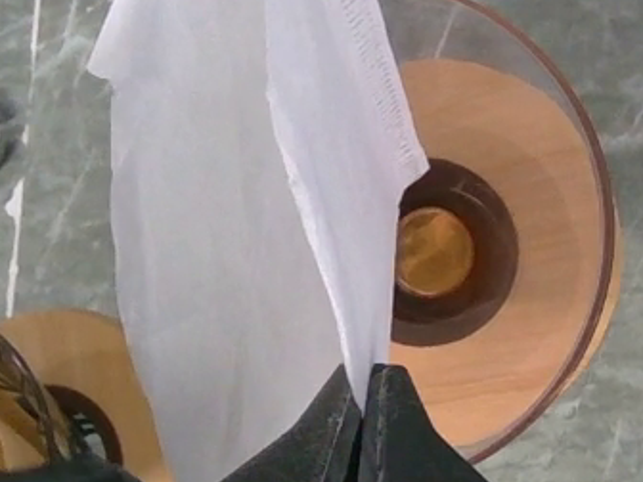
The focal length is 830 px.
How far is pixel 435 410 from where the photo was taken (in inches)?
10.14

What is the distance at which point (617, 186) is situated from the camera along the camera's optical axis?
0.37 metres

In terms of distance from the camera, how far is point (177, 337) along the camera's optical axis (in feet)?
0.44

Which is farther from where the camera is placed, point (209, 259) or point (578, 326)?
point (578, 326)

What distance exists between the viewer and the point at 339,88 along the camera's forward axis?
0.12m

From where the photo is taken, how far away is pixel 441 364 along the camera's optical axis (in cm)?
25.8

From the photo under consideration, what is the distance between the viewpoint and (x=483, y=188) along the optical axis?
0.832ft

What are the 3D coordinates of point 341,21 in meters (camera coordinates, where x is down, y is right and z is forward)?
(-0.033, 0.003, 0.127)

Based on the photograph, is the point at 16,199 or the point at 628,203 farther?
the point at 16,199

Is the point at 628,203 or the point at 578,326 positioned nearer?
the point at 578,326

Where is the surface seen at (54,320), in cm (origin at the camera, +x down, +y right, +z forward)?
(3.2, -10.4, 33.9)

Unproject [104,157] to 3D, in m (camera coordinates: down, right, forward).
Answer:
(-0.043, -0.113, 0.453)

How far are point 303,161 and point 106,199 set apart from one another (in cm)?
35.4

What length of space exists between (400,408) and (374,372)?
0.063 feet

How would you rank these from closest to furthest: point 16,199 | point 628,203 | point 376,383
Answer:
point 376,383, point 628,203, point 16,199

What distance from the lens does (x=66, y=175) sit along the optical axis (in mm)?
460

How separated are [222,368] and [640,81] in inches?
11.92

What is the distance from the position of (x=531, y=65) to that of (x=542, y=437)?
203 millimetres

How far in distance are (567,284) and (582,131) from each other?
0.152 feet

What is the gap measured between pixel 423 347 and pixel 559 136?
7.7cm

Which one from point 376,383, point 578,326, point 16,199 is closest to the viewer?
point 376,383

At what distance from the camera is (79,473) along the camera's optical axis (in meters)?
0.11

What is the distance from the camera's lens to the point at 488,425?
0.25m
